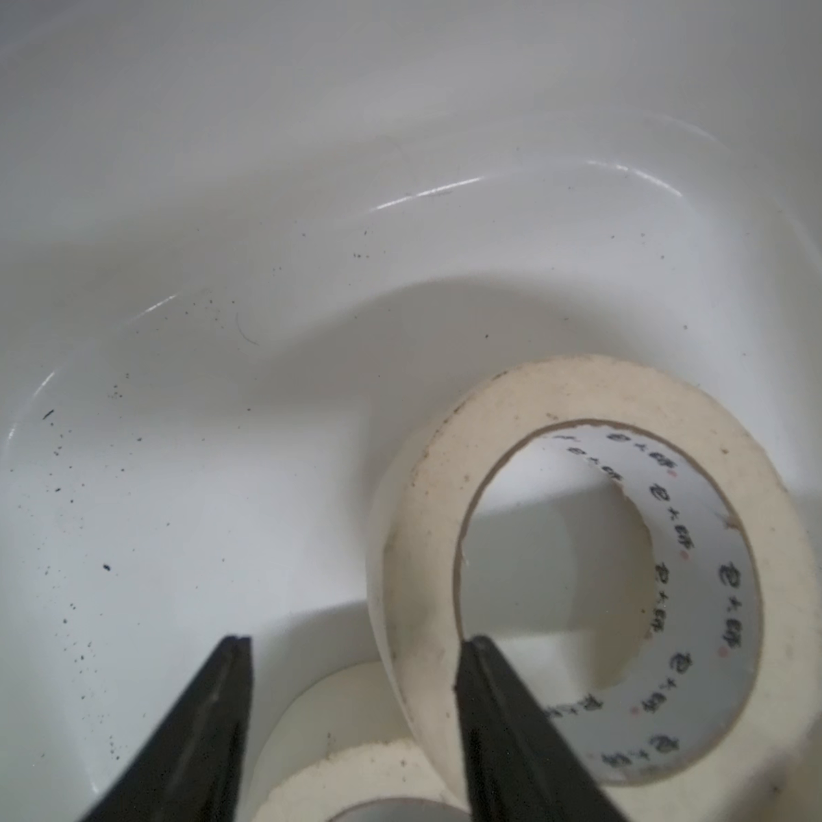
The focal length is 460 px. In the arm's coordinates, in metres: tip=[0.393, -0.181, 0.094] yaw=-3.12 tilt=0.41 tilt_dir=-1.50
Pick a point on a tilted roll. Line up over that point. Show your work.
Tilted roll: at (542, 397)
Going straight down, the gripper lands at: (363, 607)
Error right in the image ≈ 0.046 m
Error up in the image ≈ 0.049 m
Image right, in the arm's axes = (cos(yaw), sin(yaw)) = (cos(-3.12), sin(-3.12)) = (-1.000, -0.022)
Image up, in the arm's axes = (-sin(yaw), cos(yaw)) = (0.022, -1.000)
Move = error right · image right + error up · image up = 0.046 · (-1.000, -0.022) + 0.049 · (0.022, -1.000) = (-0.045, -0.050) m
Target = tip + move = (0.393, -0.181) + (-0.045, -0.050) = (0.348, -0.231) m
Distance to move = √((-0.045)² + (-0.050)²) = 0.067 m
Already lined up (within 0.02 m)? 0.067 ≥ 0.02, so no
